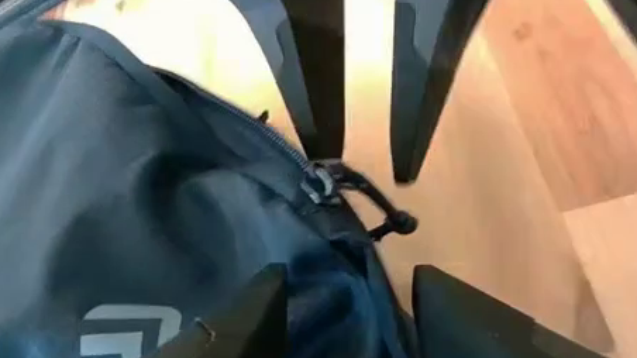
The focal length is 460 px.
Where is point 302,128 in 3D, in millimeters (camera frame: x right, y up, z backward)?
(-5, 17, -155)

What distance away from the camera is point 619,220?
0.178 meters

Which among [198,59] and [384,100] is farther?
[198,59]

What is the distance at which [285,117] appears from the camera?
10.96 inches

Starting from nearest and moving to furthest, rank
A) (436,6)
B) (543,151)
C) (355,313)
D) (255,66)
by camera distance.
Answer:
(436,6) < (355,313) < (543,151) < (255,66)

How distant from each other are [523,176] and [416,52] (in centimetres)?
10.2

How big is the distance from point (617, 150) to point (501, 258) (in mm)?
66

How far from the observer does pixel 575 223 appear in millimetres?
184

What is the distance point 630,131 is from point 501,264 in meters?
0.077

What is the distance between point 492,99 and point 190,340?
0.668 ft

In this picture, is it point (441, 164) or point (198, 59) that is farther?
point (198, 59)

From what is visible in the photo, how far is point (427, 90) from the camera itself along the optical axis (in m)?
0.134

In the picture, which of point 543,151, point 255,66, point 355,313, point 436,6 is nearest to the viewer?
point 436,6

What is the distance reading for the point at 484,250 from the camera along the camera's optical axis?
0.194 meters

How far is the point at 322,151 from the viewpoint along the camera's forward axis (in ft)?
0.513

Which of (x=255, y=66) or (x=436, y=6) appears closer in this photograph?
(x=436, y=6)

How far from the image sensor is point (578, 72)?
0.706 feet

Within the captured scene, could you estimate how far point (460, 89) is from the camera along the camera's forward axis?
23.9 centimetres

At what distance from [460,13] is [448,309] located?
0.083m

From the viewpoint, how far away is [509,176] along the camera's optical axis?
205 millimetres

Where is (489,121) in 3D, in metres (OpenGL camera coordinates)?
(0.082, 0.027, -0.223)

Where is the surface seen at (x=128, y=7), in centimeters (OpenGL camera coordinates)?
(-18.0, 16.2, -43.8)

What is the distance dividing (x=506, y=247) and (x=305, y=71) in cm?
11.2
